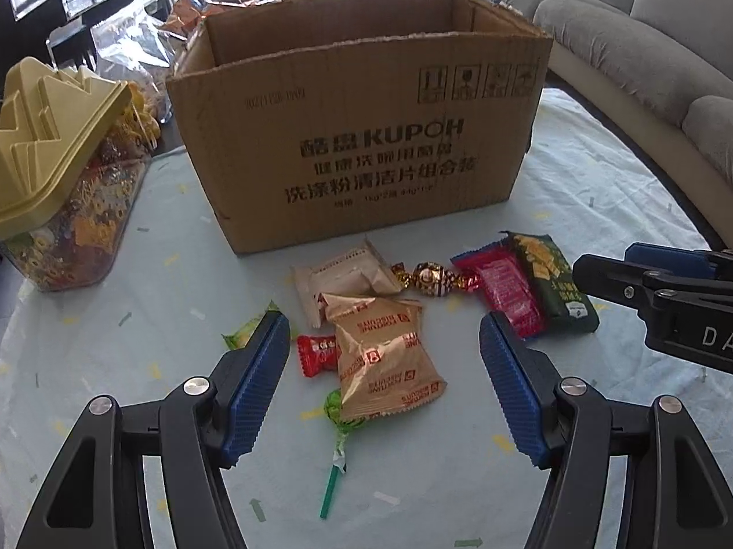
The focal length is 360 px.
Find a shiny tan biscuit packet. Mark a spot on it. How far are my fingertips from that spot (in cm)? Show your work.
Where the fingertips would meet: pixel (383, 318), depth ≈ 13.1 cm
Shiny tan biscuit packet: pixel (382, 359), depth ≈ 16.4 cm
Forward = object depth − fingertip depth = 16.4 − 13.1 = 3.3 cm
Right of the fingertips ≈ -0.1 cm
Down from the fingertips ≈ 3.0 cm
Distance = √(forward² + right² + down²) = √(3.3² + (-0.1)² + 3.0²) = 4.5 cm
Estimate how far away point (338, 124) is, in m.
0.195
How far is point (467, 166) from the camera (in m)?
0.247
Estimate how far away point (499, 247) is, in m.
0.247
